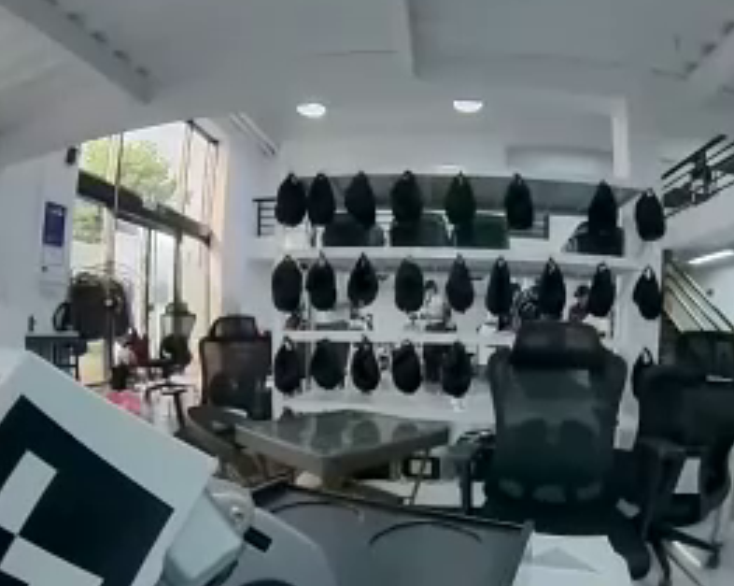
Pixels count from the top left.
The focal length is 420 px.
Operator: Please verify whether the lens is less than 2 metres from the spot at (729, 119).
Robot: No.
Operator: From this vantage point, how far off is the spot at (203, 93)? Give it in metres. Tell me briefly.
Robot: The camera is separated from the spot at (203, 93) by 3.08 metres.
Operator: Is the separation between the spot at (732, 520) and the camera under 4 metres?
Robot: Yes.
Operator: Taking the spot at (491, 483) as the reference, how far behind it is the spot at (430, 206) in depth? Give it in metres. Tell me briefly.
Robot: The front-to-back separation from the spot at (491, 483) back to the spot at (430, 206) is 0.98 metres.
Operator: Depth reading at the spot at (63, 225)? Give it in metres. Tell me briefly.
Robot: The range from the camera to the spot at (63, 225) is 4.56 metres.
